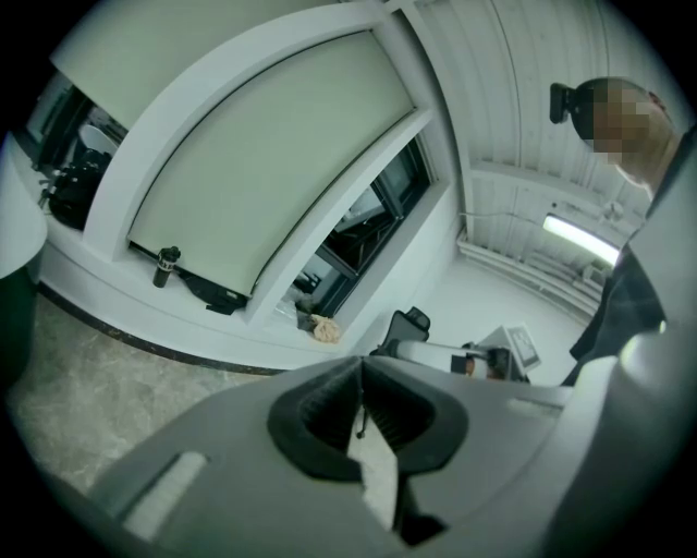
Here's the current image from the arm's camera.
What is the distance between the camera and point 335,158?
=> about 0.83 m
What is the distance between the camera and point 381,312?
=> about 1.63 m
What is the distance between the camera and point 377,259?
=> about 1.53 m
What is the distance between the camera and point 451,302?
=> about 2.27 m
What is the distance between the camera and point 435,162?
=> about 1.35 m
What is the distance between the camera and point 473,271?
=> about 2.25 m
